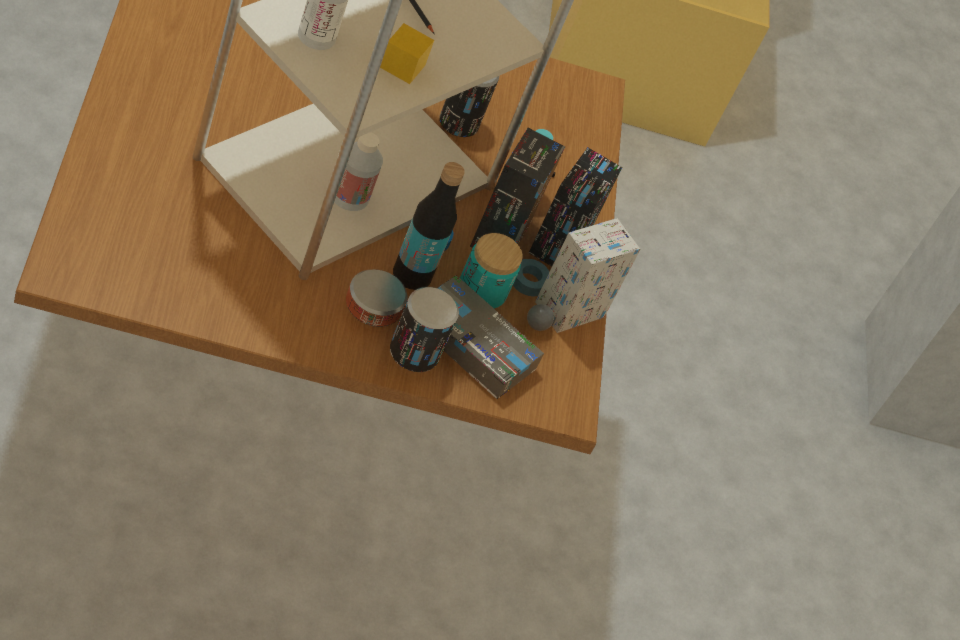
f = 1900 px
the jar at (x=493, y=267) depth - 2.75 metres
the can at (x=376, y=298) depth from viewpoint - 2.73 metres
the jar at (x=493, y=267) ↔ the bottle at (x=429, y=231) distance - 0.11 metres
